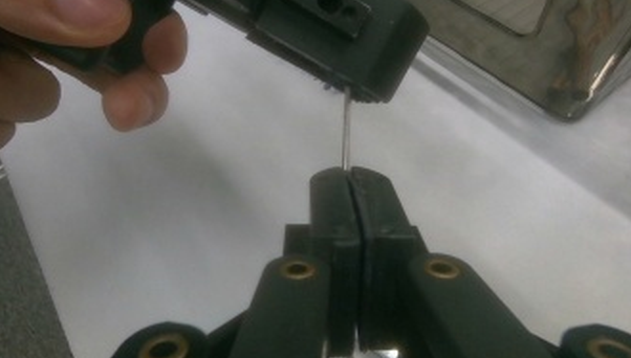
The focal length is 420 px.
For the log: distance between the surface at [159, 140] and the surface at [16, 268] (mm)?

About 919 mm

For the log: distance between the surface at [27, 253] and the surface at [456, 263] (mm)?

About 1084 mm

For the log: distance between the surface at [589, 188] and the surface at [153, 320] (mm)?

About 194 mm

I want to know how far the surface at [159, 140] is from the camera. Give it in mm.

About 214 mm

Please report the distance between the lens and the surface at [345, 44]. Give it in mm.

About 101 mm

